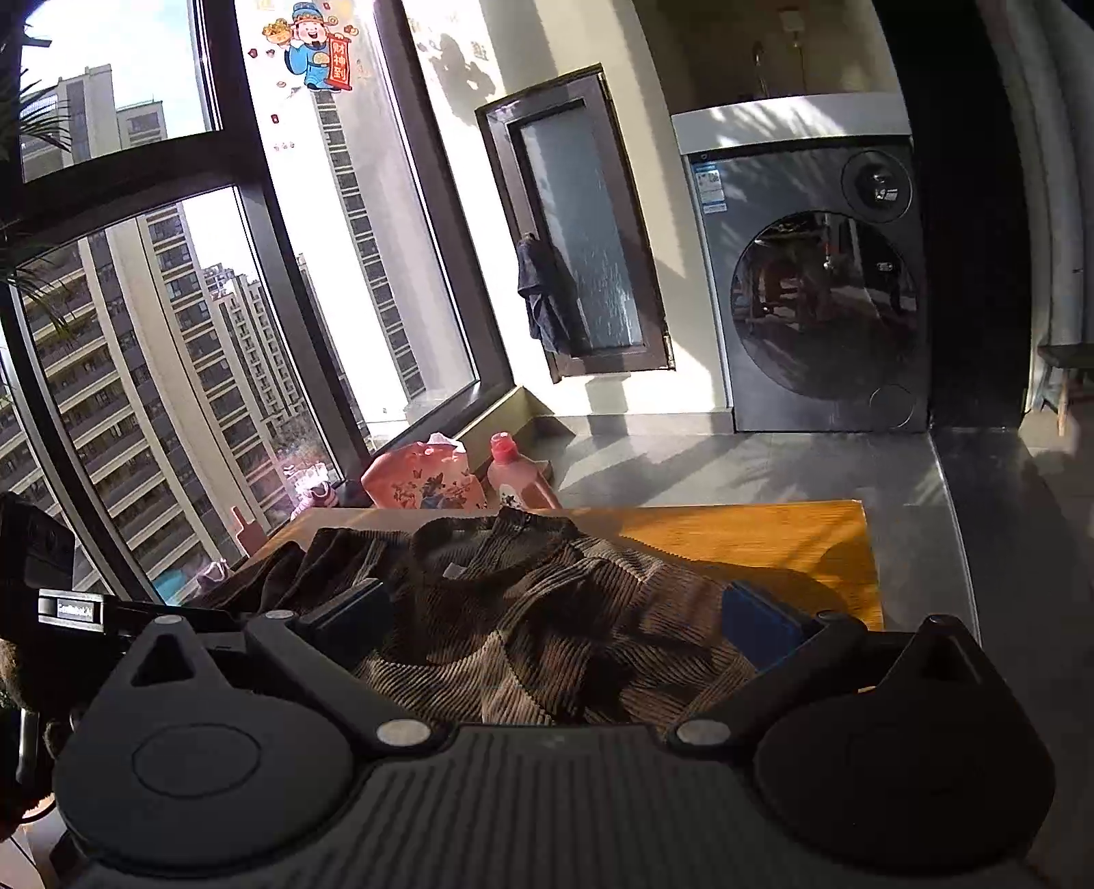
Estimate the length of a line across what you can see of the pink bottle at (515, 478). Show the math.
Actual size ≈ 11.5 cm
Opposite edges: (497, 491), (536, 465)
Size in the image = sqrt((536 - 497)^2 + (491 - 465)^2) = 47 px
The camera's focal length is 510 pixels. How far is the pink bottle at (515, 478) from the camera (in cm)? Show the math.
Depth = focal length * actual size / size in the image = 510 * 11.5 / 47 = 124.8 cm
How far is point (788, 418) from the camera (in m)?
1.380
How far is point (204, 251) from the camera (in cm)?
92.4
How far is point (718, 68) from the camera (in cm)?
135.4
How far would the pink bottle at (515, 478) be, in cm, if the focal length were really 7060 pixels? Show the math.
Depth = focal length * actual size / size in the image = 7060 * 11.5 / 47 = 1727.4 cm
